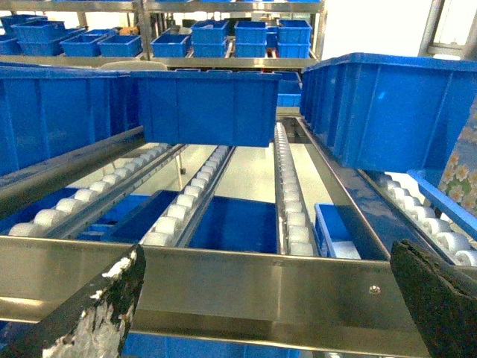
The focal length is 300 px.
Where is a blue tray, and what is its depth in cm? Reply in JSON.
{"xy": [191, 107], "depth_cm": 72.5}
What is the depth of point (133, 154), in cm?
76.4
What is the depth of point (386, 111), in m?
0.449
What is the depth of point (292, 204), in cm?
41.1
